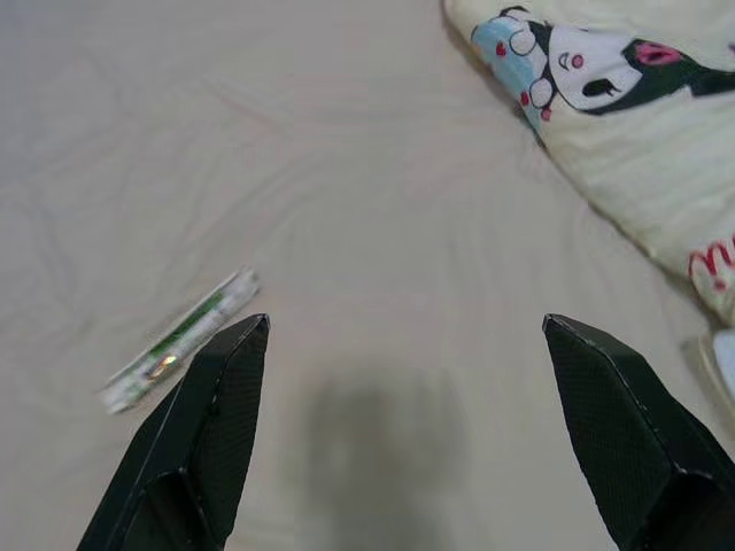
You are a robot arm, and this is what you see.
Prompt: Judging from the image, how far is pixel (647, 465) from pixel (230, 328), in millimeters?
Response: 82 mm

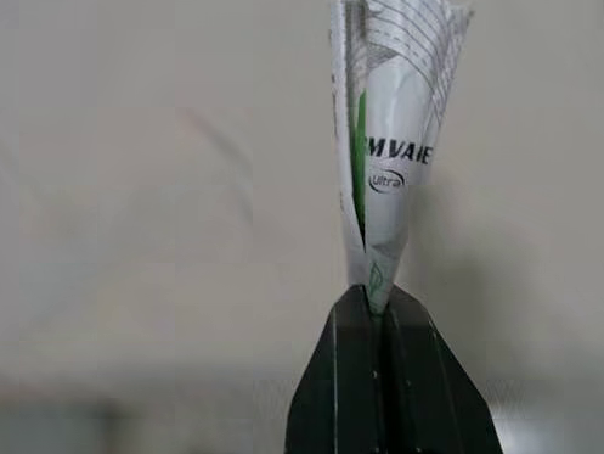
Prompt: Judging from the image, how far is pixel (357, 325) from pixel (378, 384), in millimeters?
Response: 12 mm

